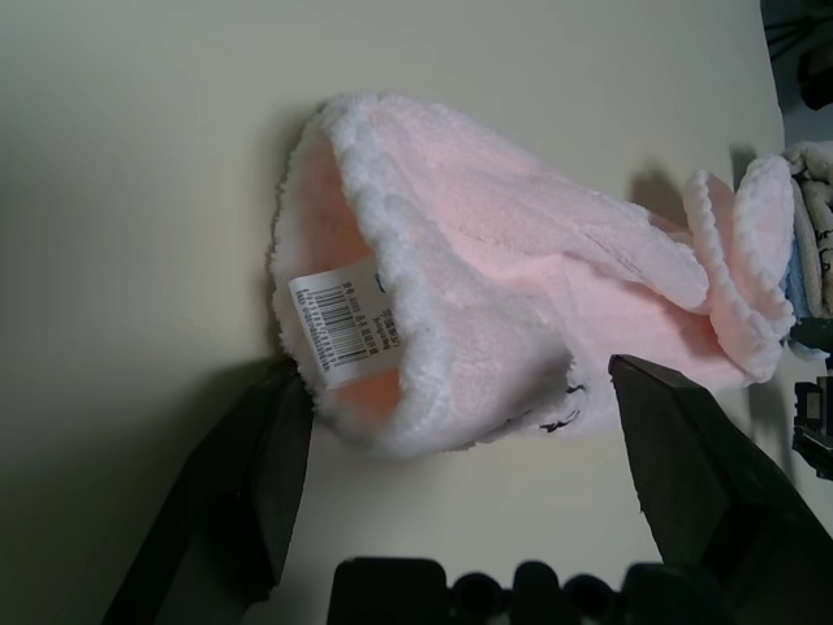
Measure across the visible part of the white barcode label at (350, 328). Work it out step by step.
Physical size ≈ 2.5 cm
Edges: (330, 271), (368, 376)
Apparent size = √((368 - 330)² + (376 - 271)²) = 112 px
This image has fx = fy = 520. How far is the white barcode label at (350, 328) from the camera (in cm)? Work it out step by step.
Depth = focal length · physical size / apparent size = 520 · 2.5 / 112 = 11.6 cm
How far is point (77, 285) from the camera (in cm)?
10.2
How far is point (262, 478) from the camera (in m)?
0.081
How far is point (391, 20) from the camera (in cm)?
17.4
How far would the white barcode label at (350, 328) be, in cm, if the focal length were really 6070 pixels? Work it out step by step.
Depth = focal length · physical size / apparent size = 6070 · 2.5 / 112 = 135.5 cm
